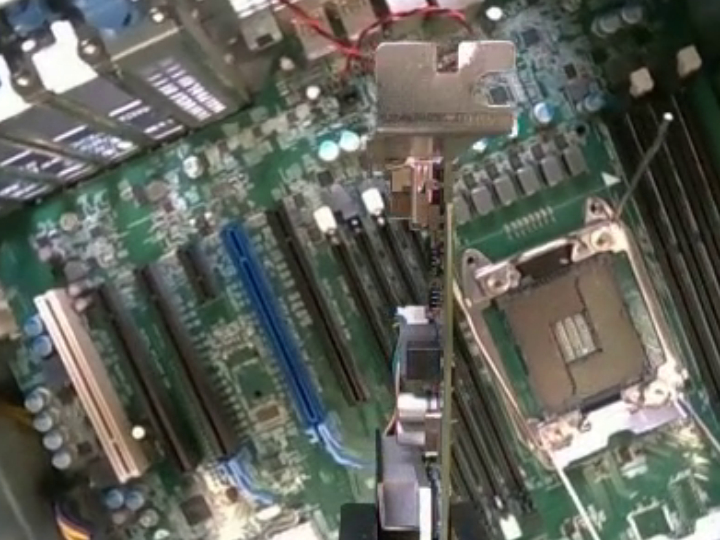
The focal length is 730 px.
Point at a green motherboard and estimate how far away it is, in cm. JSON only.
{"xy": [582, 6], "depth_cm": 29.3}
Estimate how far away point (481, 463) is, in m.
0.310
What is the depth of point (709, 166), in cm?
29.6
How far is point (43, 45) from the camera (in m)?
0.193
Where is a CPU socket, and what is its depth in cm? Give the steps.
Location: (566, 319)
Edges: (537, 247), (614, 433)
Span in pixels = sqrt((614 - 537)^2 + (433 - 247)^2) = 201 px
Actual span: about 8.3 cm
Depth = focal length * actual span / span in pixels = 730 * 8.3 / 201 = 30.1 cm
